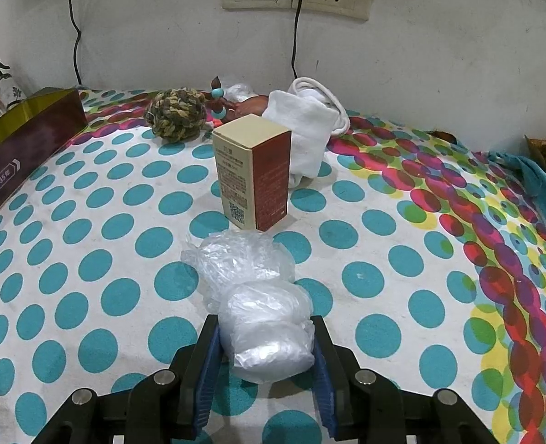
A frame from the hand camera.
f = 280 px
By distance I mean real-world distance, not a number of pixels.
> What's the distance between the spot at 353,96 and the spot at 341,20?
Around 9.6 centimeters
> How far back from the lens is the spot at 136,297?
Around 13.1 centimeters
> Range to the polka-dot cloth located at 82,289?
Around 13.1 centimeters
> is the spot at 343,338 behind the spot at 98,49 depth-wise
No
> The spot at 341,20 — depth?
Around 24.6 centimeters
